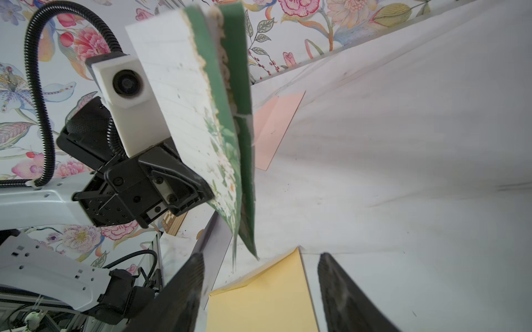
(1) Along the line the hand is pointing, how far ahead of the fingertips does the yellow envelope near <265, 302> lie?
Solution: The yellow envelope near <265, 302>: 9.5 cm.
